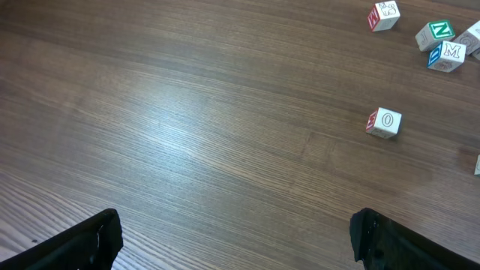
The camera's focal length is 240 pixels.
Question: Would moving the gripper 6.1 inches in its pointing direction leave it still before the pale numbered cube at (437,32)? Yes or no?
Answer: yes

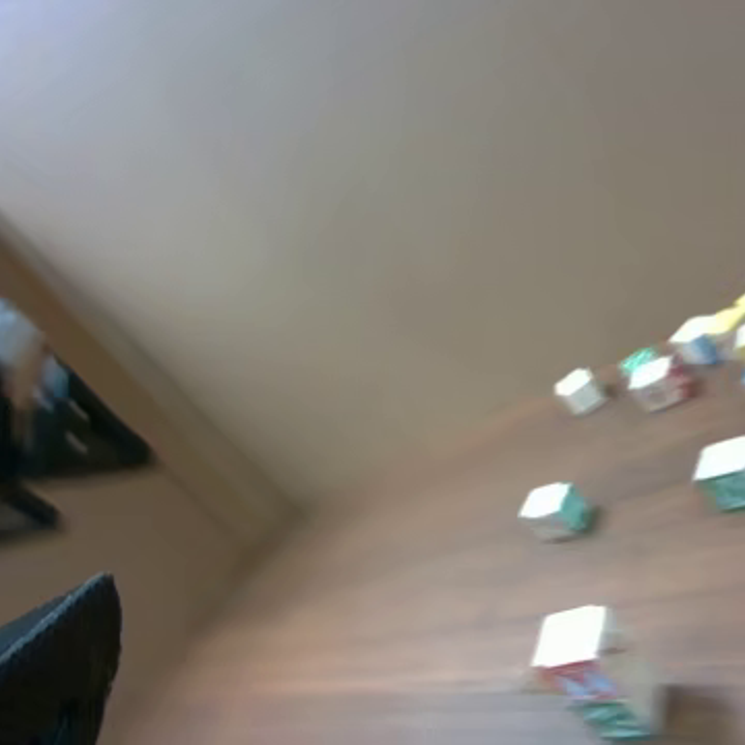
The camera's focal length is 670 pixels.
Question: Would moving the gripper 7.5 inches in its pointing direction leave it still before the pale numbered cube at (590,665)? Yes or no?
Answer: no

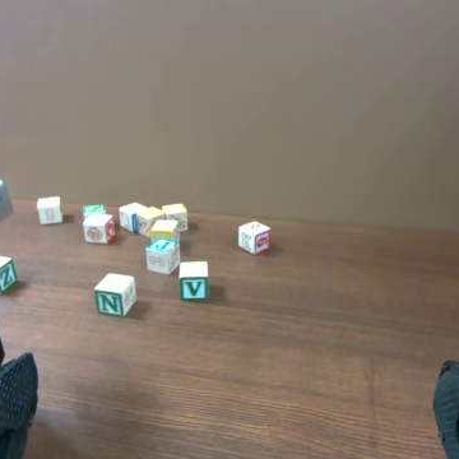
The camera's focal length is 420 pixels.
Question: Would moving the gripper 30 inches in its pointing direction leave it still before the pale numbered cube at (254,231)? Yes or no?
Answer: no

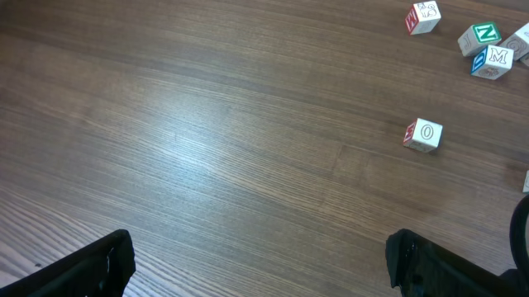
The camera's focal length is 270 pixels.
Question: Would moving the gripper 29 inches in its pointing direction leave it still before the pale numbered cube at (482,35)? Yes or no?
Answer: no

